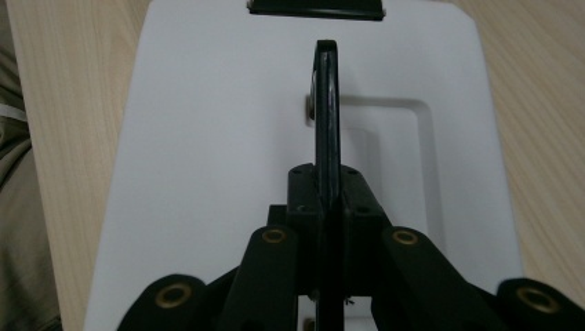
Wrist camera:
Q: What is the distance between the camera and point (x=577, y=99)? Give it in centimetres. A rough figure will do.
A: 19cm.
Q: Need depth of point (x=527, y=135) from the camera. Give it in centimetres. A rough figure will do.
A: 19cm.
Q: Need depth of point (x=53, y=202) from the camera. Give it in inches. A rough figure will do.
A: 7in.
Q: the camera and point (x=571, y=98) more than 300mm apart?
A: No.
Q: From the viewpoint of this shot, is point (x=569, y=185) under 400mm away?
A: Yes.
